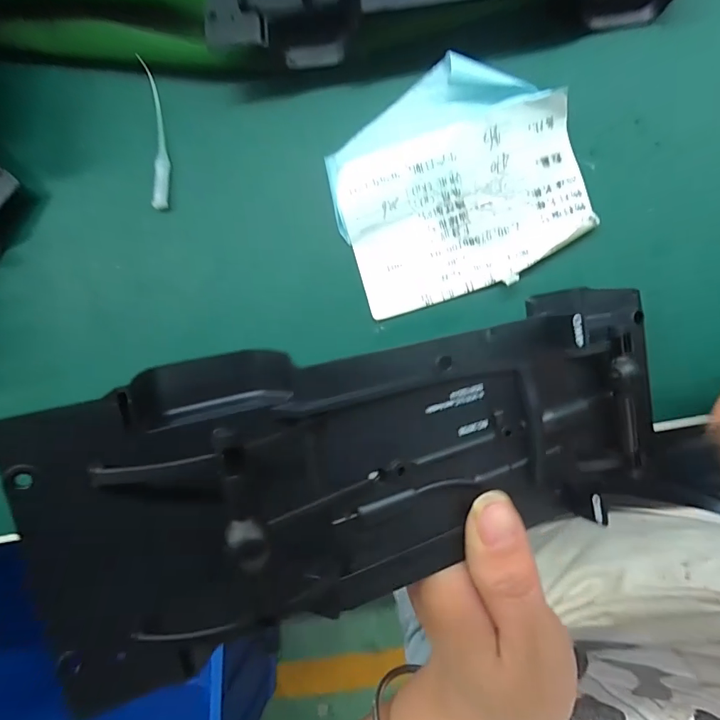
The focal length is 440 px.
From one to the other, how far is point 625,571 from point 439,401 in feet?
0.710

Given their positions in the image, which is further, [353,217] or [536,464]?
[353,217]

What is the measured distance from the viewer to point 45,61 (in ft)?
0.698

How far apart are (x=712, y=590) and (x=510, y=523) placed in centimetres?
20.8

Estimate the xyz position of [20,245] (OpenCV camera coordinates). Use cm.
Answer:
(-16.7, -5.7, 21.5)

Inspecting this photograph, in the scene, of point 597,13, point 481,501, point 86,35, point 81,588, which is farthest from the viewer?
point 86,35

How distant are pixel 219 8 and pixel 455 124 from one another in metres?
0.108

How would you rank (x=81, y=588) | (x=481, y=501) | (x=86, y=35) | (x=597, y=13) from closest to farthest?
(x=81, y=588), (x=481, y=501), (x=597, y=13), (x=86, y=35)

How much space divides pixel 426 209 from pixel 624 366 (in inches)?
3.93

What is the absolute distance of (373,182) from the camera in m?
0.185

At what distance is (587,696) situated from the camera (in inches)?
7.14

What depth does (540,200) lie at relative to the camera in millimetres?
183

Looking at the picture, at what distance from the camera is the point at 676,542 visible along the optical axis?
0.262 m

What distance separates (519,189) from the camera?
0.183m

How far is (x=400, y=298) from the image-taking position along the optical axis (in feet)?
0.620

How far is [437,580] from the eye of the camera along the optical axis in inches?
5.13

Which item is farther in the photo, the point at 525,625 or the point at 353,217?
the point at 353,217

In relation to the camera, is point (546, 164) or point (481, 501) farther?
point (546, 164)

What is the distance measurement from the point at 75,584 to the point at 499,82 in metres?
0.217

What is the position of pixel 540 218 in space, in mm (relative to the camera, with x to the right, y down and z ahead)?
(75, -59, 183)

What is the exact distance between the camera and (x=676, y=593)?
0.246 metres

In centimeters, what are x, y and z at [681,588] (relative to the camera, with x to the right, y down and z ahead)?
(18.2, 12.9, 24.7)

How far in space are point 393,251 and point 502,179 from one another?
0.178ft
